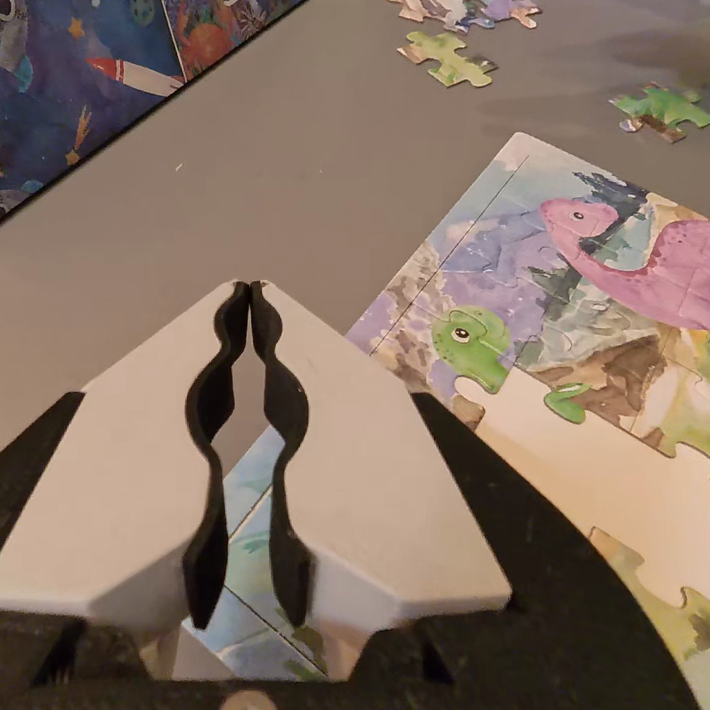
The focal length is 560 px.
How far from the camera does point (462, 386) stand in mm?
226

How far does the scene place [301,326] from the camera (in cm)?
11.4

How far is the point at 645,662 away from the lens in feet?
0.217

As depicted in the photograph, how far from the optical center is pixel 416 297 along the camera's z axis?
0.247m

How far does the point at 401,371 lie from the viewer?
223 mm

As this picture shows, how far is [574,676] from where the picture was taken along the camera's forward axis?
0.208ft

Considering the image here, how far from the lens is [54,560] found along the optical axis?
0.208 ft

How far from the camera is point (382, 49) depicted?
0.355 metres

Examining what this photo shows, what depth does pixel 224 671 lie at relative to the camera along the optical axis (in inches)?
6.03
